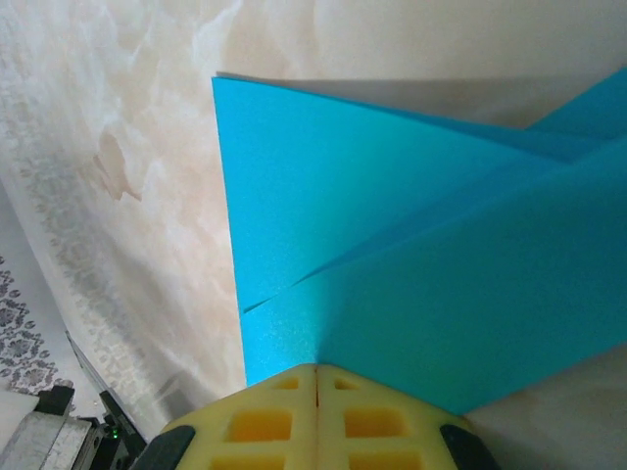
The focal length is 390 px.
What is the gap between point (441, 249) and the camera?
5.7 centimetres

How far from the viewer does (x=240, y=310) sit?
11.2cm

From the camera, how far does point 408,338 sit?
68mm

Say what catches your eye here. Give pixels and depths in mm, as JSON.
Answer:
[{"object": "paper plane", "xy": [392, 225], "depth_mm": 62}]

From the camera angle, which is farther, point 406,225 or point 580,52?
point 406,225

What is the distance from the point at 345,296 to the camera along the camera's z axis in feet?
0.25

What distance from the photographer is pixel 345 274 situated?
7.4cm

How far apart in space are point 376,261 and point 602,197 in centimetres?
3.4

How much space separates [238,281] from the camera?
0.348 feet

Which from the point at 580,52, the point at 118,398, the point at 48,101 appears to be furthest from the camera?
the point at 118,398

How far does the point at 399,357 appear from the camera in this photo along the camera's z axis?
0.233 feet

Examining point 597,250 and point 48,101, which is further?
point 48,101

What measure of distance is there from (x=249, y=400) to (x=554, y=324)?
0.05 m

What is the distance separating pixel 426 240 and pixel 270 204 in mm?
37

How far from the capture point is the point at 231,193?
0.303 feet

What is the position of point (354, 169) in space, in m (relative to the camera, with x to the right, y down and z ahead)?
(0.007, -0.011, 0.063)

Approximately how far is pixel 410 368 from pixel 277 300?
0.122 ft

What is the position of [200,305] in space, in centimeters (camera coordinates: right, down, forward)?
(-4.1, 2.4, 13.8)
